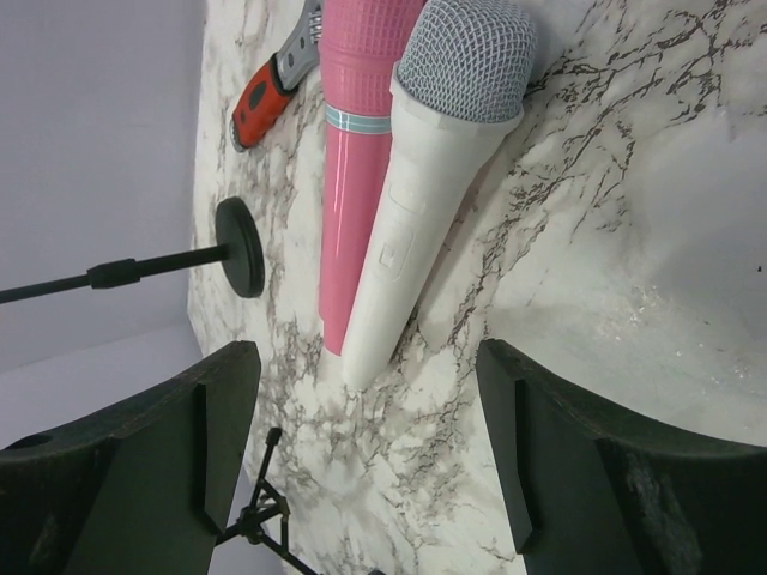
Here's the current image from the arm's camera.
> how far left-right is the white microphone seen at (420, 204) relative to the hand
right 20 mm
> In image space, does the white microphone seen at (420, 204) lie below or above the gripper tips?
above
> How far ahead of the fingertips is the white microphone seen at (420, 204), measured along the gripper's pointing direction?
69 mm
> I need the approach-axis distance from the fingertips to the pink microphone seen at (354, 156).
116 mm
